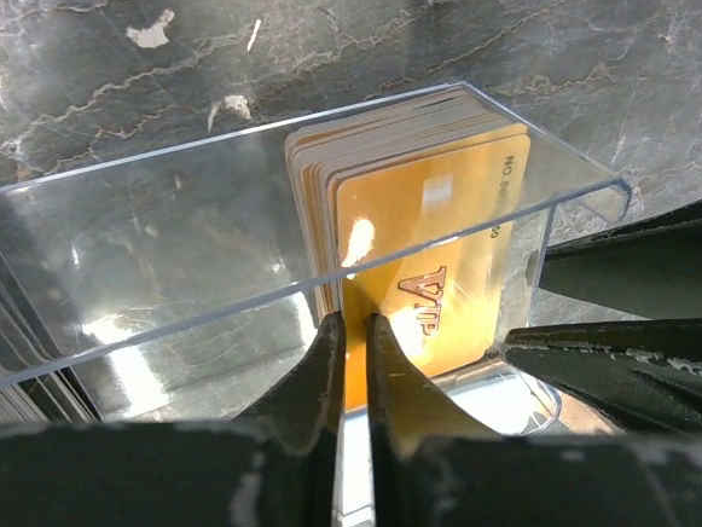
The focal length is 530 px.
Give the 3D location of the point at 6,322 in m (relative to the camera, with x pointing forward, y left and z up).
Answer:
(0.127, 0.083, -0.014)

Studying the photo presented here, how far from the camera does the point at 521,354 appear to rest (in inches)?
5.54

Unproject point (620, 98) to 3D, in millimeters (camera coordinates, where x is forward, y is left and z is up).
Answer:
(178, -93, 57)

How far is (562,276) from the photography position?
15.6 cm

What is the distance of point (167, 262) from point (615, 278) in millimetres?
128

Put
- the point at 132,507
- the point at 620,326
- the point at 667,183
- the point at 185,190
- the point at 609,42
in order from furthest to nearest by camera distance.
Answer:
1. the point at 667,183
2. the point at 609,42
3. the point at 185,190
4. the point at 620,326
5. the point at 132,507

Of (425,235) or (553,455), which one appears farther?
(425,235)

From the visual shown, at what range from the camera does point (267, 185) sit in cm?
14.7

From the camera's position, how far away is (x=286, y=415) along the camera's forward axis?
0.259 feet

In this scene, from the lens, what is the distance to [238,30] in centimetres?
12.1

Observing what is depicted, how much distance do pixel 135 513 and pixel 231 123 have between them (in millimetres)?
116

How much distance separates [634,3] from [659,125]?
5.5 centimetres

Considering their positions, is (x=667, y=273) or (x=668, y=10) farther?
(x=668, y=10)

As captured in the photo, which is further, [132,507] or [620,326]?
[620,326]

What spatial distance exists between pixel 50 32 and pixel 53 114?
0.70 inches

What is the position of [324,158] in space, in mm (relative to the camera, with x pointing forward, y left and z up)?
(124, 6, 25)

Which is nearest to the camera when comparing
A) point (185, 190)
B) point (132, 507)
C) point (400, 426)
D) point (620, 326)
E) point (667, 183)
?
point (132, 507)

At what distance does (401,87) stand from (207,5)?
0.181ft

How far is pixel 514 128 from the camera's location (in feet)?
0.417

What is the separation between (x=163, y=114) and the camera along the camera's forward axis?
4.97 inches

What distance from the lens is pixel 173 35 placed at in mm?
116

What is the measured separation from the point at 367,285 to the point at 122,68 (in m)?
0.075

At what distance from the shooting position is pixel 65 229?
5.28 inches
